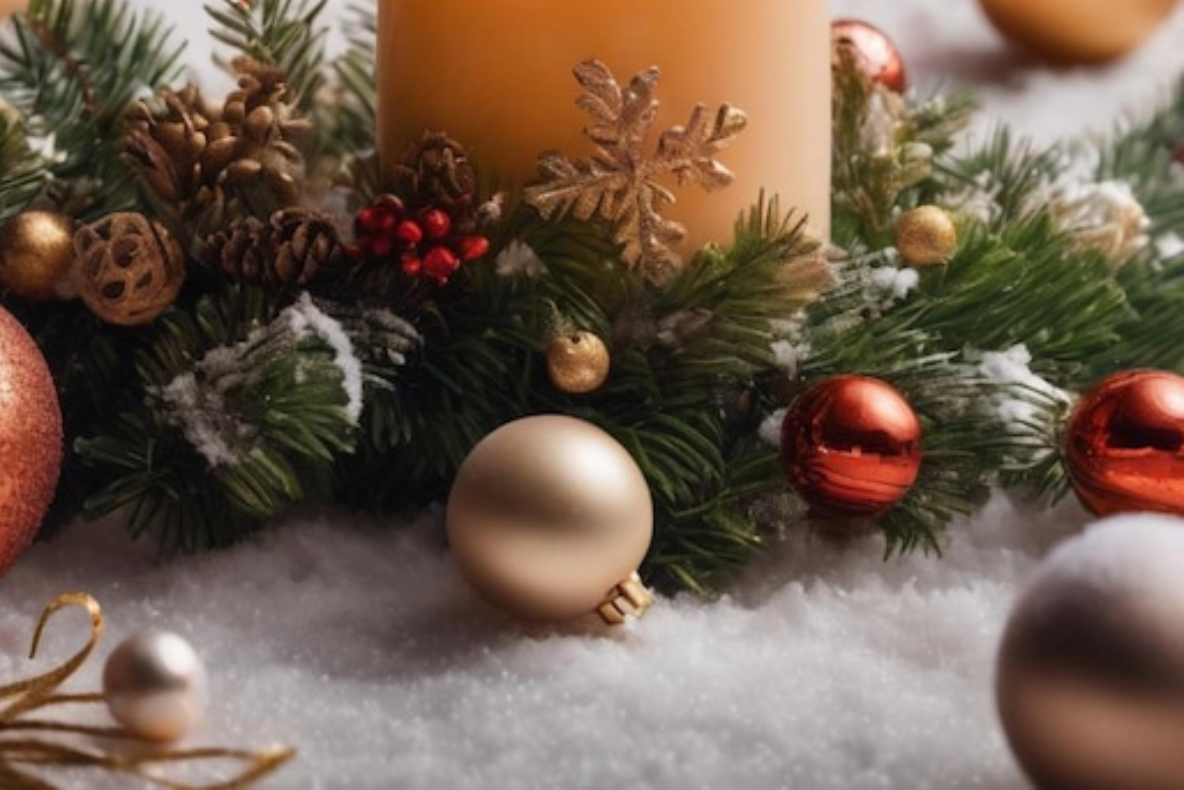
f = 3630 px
Prompt: What's the as-the-crow-flies distance from the surface at (x=598, y=550) to the gold snowflake ornament at (x=633, y=167)? Round it.
Response: 6 centimetres

Prompt: Estimate how far from the lens the gold snowflake ornament at (x=633, y=167) is. Round it.
Response: 55 centimetres

Prompt: Distance of the surface at (x=598, y=550) from camera < 100 centimetres? Reply YES or NO.
Response: YES

Prompt: Please tell me the depth of the surface at (x=527, y=38) as seen from the camera. Round it.
Response: 56 centimetres

Prompt: Where along the depth axis is the surface at (x=783, y=271), counting from the camera? Round it.
Response: 56 centimetres

Prompt: Checking: how far is the surface at (x=783, y=271) from the surface at (x=298, y=329)? Round it.
Response: 8 centimetres

Prompt: At what distance from the camera does the surface at (x=298, y=329) appear? Round it.
Response: 56 centimetres

